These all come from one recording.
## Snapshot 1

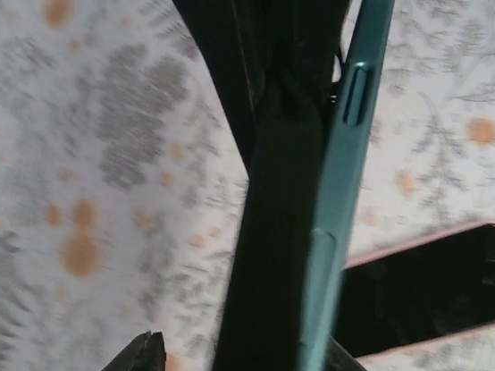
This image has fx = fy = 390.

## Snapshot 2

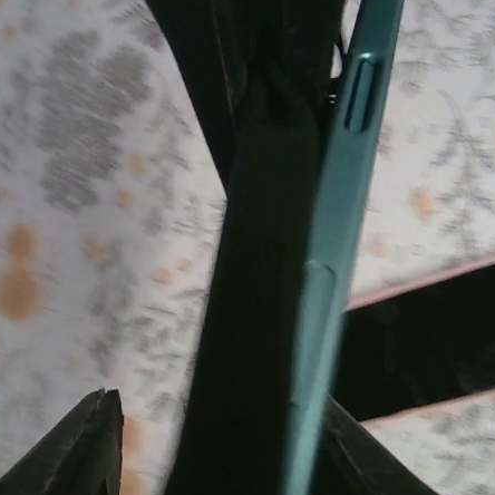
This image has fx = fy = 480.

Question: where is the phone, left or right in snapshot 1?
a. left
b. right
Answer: b

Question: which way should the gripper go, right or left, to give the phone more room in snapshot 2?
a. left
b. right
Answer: a

